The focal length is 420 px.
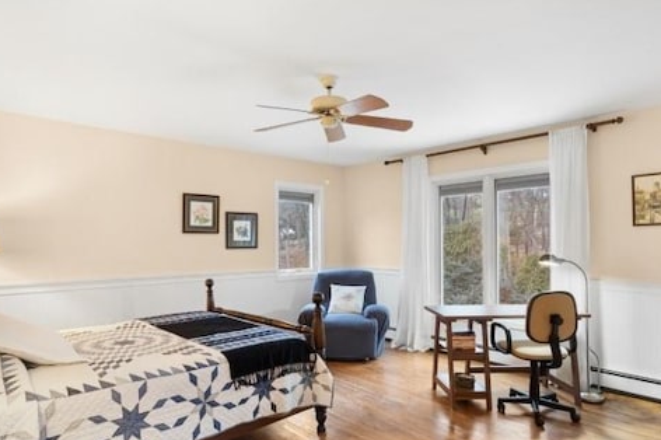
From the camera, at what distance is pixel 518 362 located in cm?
445

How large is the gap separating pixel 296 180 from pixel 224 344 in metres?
3.36

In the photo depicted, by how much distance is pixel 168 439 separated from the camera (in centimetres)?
217

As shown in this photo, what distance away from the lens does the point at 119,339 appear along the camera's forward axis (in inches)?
108

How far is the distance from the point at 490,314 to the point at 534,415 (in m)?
0.80

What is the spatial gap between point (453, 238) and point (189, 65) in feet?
12.0

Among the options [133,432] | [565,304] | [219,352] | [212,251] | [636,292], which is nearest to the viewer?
[133,432]

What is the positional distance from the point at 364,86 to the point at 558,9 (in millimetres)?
1303

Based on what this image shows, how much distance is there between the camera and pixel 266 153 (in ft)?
17.6

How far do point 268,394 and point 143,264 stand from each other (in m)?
2.39

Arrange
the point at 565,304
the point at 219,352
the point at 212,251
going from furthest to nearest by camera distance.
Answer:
the point at 212,251, the point at 565,304, the point at 219,352

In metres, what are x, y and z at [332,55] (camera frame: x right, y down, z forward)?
(0.01, -1.01, 2.65)

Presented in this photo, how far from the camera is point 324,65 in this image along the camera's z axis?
109 inches

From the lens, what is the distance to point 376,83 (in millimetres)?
3107

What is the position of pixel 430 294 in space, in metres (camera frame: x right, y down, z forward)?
(1.23, 0.93, 5.20)

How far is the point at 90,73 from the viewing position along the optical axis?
2878 mm

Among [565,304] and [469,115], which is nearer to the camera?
[565,304]

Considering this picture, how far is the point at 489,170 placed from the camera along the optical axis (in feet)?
15.7

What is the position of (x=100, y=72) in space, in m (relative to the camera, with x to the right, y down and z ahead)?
(-1.56, -1.00, 2.86)

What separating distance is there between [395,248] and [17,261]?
4.20m

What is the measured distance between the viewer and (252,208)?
17.3ft

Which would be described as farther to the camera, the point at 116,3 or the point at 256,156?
the point at 256,156
